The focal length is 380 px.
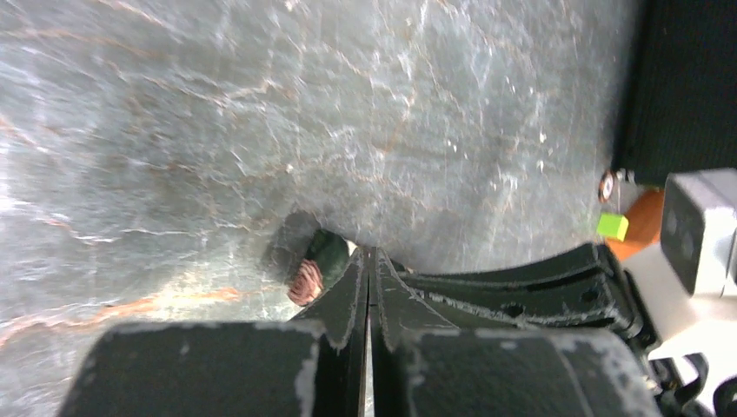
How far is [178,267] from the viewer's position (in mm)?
155

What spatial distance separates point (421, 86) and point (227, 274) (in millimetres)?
149

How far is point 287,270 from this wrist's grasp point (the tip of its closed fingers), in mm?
58

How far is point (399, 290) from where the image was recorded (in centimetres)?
9.8

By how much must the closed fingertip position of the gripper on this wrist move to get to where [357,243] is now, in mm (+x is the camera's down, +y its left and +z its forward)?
(1, 8, 65)

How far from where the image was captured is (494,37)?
0.256 m

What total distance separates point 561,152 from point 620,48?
0.485ft

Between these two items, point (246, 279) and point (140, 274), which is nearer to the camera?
point (140, 274)

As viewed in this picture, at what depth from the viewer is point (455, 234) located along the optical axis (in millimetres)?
272

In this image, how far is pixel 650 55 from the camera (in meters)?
0.389

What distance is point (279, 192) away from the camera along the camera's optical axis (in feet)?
0.581

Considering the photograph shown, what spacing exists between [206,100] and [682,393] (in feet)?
0.780

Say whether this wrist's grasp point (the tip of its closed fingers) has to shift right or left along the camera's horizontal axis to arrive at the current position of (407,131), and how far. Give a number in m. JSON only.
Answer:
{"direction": "right", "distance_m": 0.021}

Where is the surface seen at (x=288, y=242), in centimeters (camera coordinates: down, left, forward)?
(1.6, 4.3, 18.5)

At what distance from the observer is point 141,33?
131 millimetres

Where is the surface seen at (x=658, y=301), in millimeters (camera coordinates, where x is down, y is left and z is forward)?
(40, -125, 163)

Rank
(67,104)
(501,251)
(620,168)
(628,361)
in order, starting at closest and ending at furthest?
(628,361) < (67,104) < (501,251) < (620,168)

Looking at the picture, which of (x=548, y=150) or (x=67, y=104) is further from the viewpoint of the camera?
(x=548, y=150)

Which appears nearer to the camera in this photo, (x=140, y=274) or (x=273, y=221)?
(x=140, y=274)

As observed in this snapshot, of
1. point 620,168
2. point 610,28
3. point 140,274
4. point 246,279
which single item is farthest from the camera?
point 620,168

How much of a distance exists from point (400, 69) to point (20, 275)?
186 millimetres

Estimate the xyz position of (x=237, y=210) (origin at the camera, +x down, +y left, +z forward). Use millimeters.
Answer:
(0, 61, 166)

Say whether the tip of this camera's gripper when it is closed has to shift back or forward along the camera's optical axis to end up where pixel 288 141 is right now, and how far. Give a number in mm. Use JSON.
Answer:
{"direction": "forward", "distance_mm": 26}

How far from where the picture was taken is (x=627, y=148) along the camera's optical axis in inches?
16.40

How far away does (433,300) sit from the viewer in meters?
0.192

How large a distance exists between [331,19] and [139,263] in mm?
135

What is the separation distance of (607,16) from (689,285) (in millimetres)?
314
